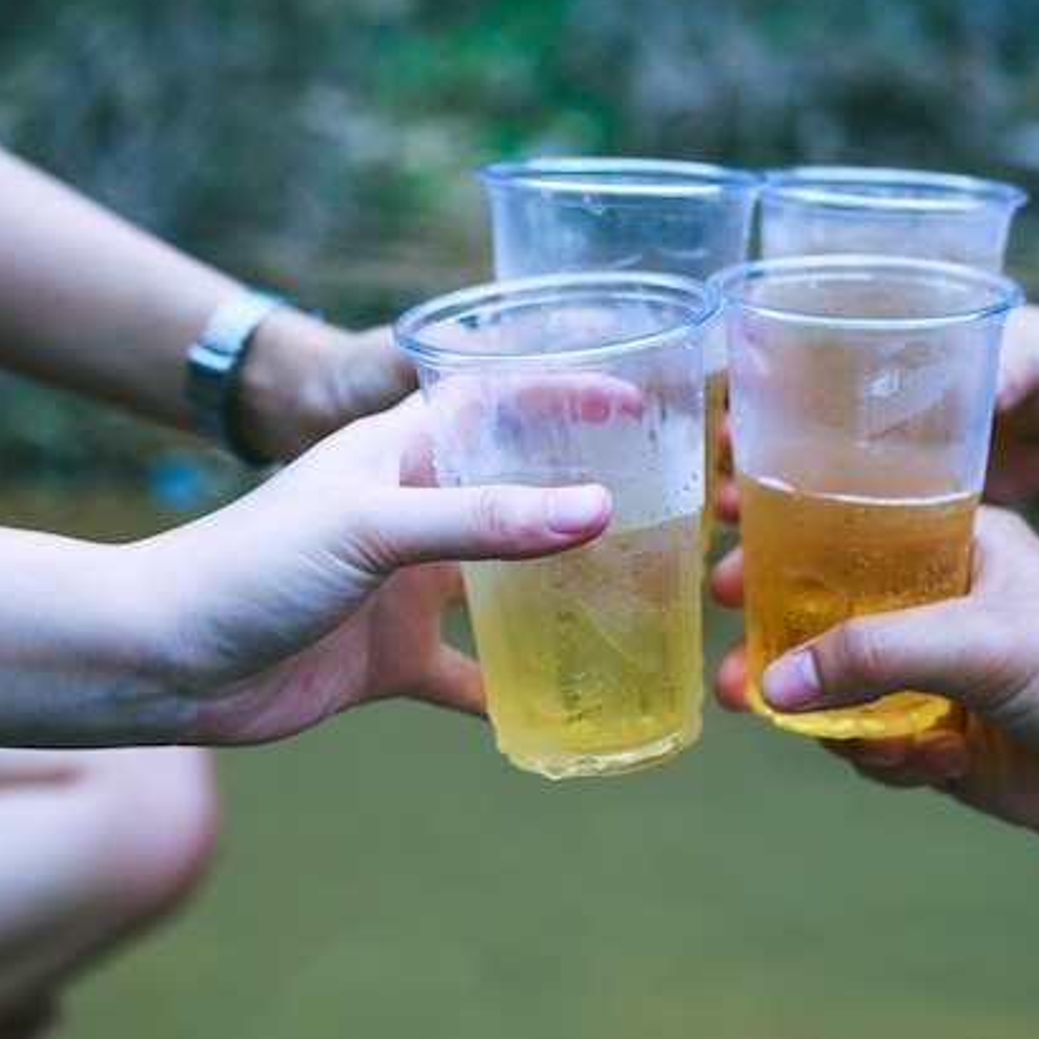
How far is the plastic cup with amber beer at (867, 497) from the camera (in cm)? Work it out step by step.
Endpoints: (867, 257), (867, 740)
True size ≈ 14.8 cm
Size in the image = 740 - 257 = 483 px
Focal length ≈ 2290 px
Depth = focal length * true size / size in the image = 2290 * 14.8 / 483 = 70.2 cm
